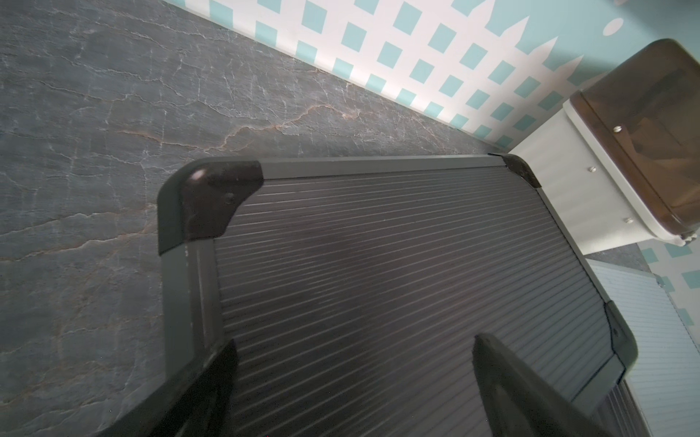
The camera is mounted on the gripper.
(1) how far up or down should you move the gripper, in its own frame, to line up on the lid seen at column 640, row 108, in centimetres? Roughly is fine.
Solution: 6 centimetres up.
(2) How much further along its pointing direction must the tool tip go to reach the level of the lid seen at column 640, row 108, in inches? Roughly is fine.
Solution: 9 inches.
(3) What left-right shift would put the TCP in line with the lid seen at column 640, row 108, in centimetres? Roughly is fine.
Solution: 31 centimetres right.
